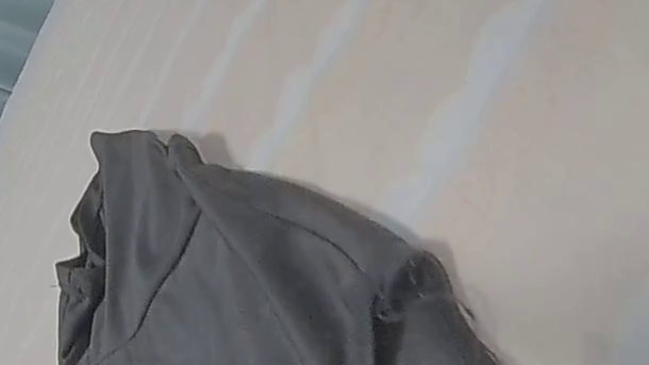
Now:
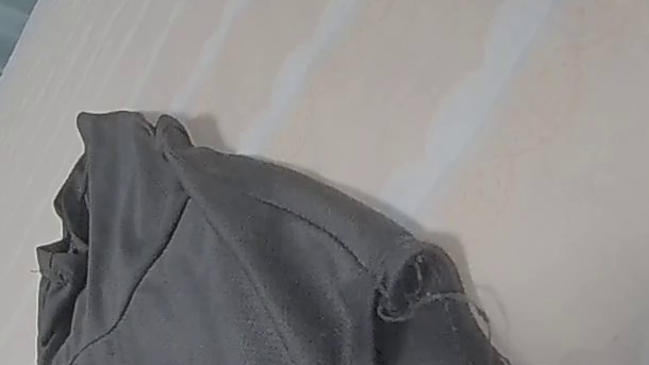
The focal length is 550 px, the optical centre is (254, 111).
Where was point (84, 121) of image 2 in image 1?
[98, 141]
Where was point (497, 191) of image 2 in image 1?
[481, 200]
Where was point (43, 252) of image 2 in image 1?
[61, 268]
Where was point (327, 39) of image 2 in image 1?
[326, 61]
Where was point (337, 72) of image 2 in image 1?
[336, 93]
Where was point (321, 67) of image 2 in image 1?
[321, 88]
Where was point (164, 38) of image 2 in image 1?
[172, 60]
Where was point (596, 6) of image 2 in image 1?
[568, 29]
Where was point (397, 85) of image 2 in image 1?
[391, 104]
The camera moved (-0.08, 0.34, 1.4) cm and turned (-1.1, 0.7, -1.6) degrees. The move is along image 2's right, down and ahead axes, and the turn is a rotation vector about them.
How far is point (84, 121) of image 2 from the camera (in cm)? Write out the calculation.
In image 1: (98, 141)
Lens distortion: small
Corrected for the turn = (98, 141) rotated by (1.1, -0.7, 1.6) degrees = (90, 126)
Parallax in x = 90 - 84 = 6 px, too small to triangulate
Depth ≈ 35.4 cm
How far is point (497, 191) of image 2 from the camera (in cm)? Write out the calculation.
In image 1: (481, 200)
Lens distortion: too large to triangulate
Depth ≈ 12.4 cm
